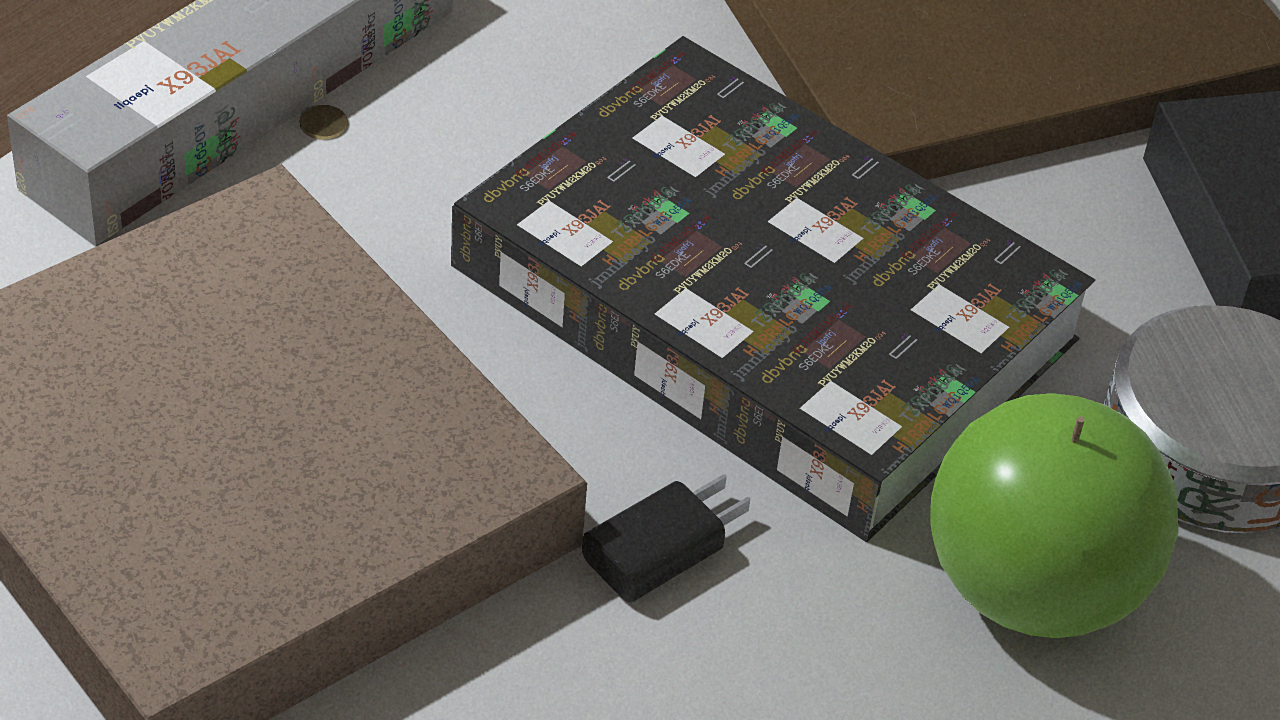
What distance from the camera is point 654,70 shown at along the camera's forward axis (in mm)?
1032

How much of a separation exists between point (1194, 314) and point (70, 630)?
1.347 ft

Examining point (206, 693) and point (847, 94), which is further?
point (847, 94)

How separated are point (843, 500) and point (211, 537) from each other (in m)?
0.216

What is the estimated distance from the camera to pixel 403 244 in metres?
1.002

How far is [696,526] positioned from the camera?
89.8cm

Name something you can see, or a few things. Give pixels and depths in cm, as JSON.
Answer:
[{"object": "charger", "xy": [658, 538], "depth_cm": 89.3}]

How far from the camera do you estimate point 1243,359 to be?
942mm

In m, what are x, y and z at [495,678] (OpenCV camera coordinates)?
(-0.047, 0.104, 0.868)

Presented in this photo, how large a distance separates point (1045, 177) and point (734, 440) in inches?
7.86

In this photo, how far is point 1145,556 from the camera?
0.853m

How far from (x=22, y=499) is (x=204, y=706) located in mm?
99

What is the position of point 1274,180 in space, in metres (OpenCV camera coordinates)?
(0.242, -0.069, 1.013)

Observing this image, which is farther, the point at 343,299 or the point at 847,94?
the point at 847,94

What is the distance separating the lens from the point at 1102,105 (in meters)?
1.055

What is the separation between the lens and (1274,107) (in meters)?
1.043

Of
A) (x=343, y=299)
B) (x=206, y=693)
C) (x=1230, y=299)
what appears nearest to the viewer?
(x=206, y=693)

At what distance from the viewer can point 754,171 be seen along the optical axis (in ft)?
3.269
